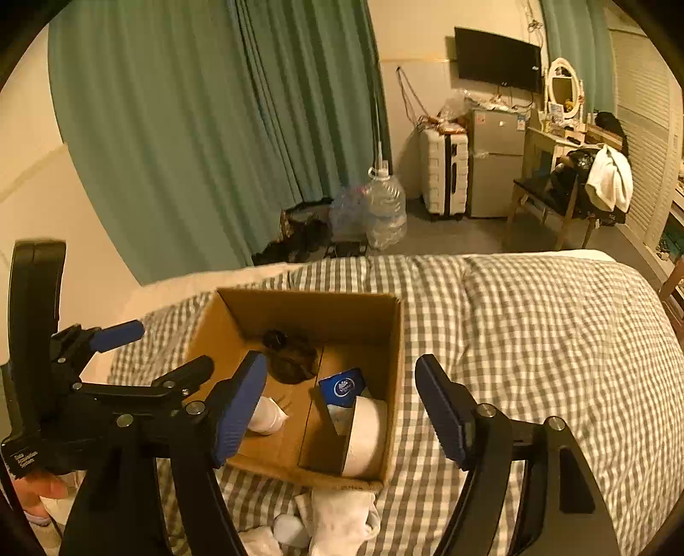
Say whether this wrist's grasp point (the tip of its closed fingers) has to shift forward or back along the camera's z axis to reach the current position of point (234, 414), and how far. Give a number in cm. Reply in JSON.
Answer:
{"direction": "back", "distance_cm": 4.5}

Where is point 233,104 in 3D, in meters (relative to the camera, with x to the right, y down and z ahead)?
(-0.688, -1.166, 1.287)

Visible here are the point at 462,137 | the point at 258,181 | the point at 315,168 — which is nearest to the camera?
the point at 462,137

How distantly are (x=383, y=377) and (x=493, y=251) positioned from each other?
148.2 cm

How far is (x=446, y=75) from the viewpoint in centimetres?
132.2

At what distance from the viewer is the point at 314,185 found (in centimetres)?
212.6

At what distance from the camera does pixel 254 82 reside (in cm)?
145.6

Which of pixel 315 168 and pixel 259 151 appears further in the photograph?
pixel 315 168

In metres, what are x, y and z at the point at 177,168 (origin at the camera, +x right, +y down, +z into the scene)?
(-0.717, -0.520, 0.909)

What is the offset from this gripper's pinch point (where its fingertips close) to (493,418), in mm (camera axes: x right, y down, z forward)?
(53, 11, -55)

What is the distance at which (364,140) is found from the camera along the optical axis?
1846 millimetres

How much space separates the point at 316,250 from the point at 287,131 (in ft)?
3.36

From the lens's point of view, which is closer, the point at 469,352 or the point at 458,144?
the point at 469,352

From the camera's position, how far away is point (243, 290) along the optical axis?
29.1 cm

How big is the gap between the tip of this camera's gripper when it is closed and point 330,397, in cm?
17.9

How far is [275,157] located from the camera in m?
1.86

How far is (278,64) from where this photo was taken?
141.5 centimetres

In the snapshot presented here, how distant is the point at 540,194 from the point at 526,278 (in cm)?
119.4

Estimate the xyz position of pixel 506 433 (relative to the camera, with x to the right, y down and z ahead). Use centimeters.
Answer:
(5.6, 5.0, 6.6)

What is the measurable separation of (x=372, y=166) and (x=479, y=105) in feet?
3.28

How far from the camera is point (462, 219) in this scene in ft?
5.64

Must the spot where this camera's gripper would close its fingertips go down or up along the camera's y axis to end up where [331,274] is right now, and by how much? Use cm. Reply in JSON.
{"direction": "up", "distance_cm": 5.8}

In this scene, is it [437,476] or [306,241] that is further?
[306,241]

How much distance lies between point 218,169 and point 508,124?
178.6 centimetres

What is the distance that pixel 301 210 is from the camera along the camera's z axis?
82.72 inches

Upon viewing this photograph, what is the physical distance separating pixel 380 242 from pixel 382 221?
146mm

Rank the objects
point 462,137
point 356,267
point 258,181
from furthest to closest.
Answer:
point 258,181 > point 462,137 > point 356,267
